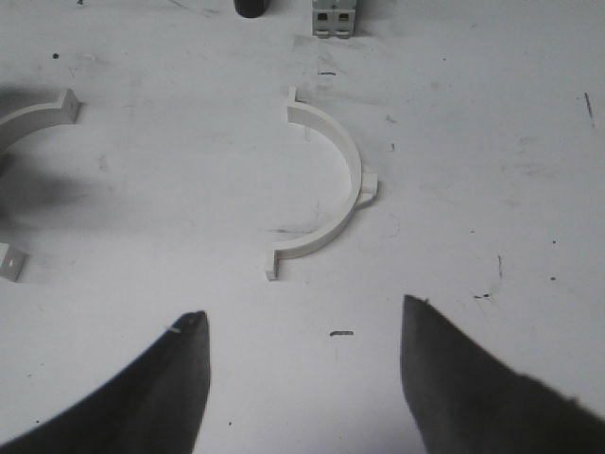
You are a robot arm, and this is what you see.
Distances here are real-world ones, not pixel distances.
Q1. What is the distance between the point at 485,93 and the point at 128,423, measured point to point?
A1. about 15.1 inches

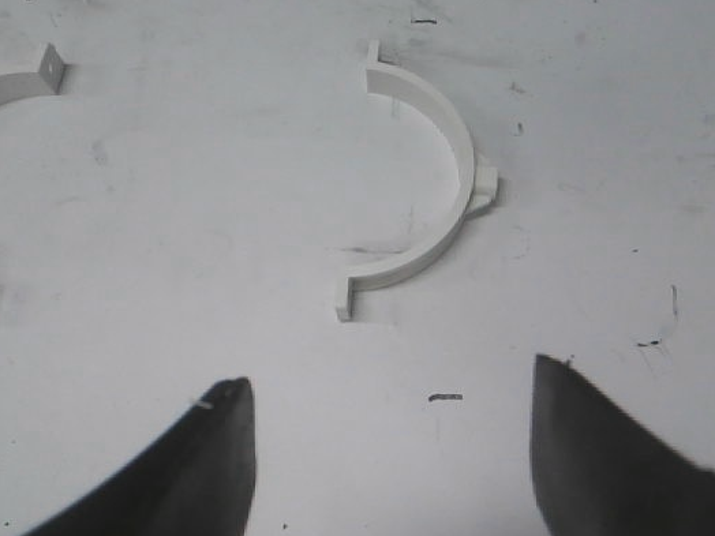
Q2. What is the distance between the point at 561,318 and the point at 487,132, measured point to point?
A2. about 4.2 inches

